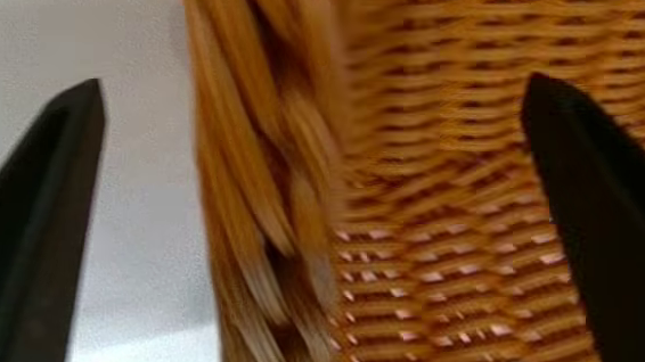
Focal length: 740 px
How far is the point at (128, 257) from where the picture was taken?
It's about 0.196 m away.
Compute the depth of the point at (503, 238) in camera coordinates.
Roughly 0.196 m.
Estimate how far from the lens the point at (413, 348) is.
The depth is 0.176 m.
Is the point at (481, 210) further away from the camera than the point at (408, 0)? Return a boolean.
true
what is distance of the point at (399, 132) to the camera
Approximately 0.194 m.
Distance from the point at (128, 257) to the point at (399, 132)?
approx 0.080 m
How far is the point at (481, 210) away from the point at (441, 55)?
Estimated: 0.044 m.
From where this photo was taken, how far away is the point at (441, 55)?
0.184 m, roughly.
